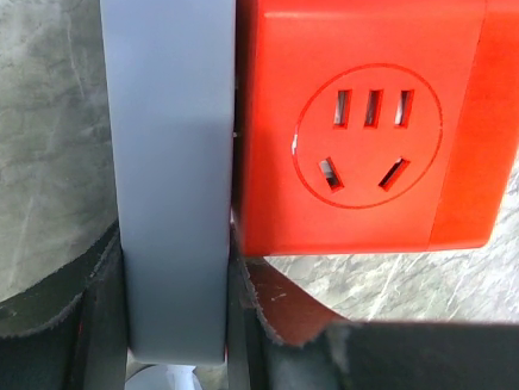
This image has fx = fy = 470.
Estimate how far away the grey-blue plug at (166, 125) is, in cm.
9.7
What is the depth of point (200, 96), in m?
0.10
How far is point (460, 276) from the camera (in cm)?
28.7
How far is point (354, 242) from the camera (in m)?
0.10
